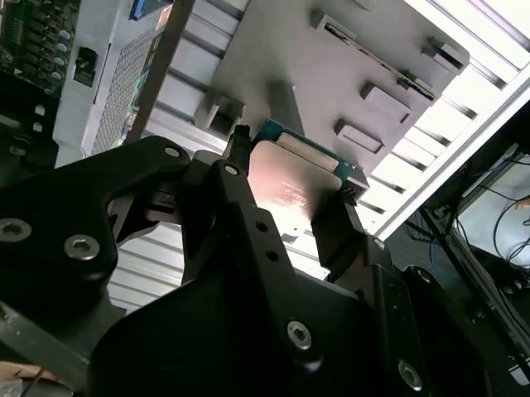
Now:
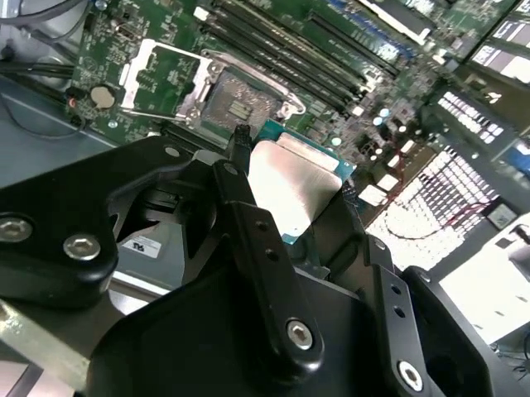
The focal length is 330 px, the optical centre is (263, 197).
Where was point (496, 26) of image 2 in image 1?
out of view
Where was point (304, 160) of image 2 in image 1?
moved
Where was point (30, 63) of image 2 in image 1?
out of view
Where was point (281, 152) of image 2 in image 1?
moved
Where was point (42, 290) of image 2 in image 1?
on the gripper
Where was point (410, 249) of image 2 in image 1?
hidden
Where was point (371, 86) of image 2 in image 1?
out of view
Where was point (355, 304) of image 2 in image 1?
on the gripper
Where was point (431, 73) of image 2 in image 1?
out of view
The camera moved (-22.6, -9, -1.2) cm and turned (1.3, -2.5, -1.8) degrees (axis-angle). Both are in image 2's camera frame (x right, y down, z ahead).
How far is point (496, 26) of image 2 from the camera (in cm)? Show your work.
In image 1: out of view, so can't triangulate
Depth by eye ≈ 26.0 cm
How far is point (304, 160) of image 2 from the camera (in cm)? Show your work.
In image 1: it moved, so can't triangulate
Depth by eye ≈ 13.5 cm
